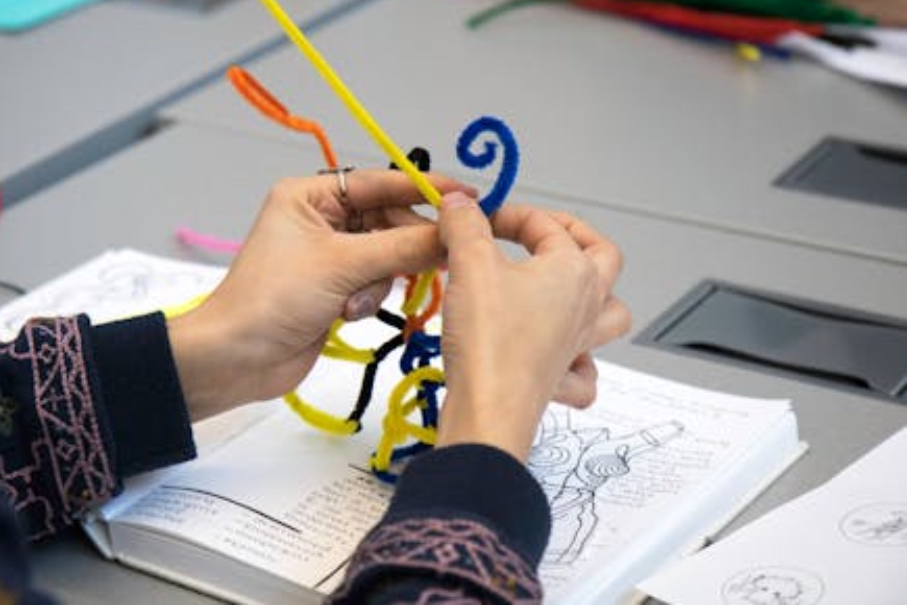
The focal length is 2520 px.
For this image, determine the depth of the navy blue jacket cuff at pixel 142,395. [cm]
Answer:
135.0 cm
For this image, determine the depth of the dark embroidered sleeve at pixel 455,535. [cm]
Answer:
117.2 cm
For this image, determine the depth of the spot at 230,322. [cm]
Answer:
136.1 cm
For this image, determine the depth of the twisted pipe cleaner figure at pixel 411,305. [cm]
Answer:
137.3 cm
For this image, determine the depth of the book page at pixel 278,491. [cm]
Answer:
135.4 cm
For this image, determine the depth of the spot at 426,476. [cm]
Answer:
120.8 cm
